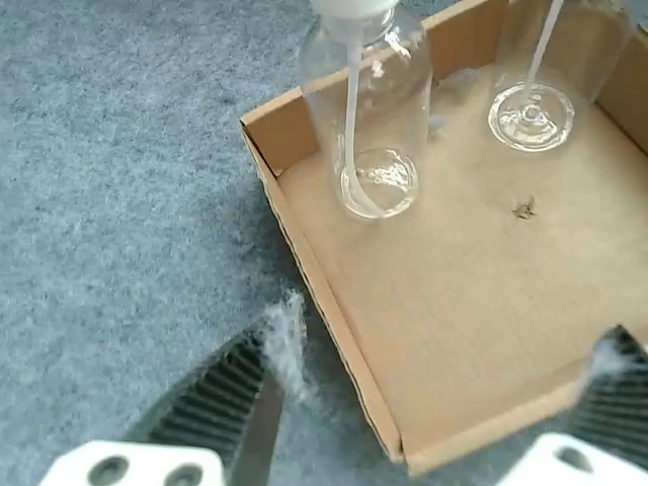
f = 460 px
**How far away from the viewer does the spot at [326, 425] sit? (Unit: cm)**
roughly 18.5 cm

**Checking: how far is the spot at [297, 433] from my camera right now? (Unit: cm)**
roughly 18.6 cm

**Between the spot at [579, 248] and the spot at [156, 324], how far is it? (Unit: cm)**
roughly 18.8 cm

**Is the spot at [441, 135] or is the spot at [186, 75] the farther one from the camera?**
the spot at [186, 75]

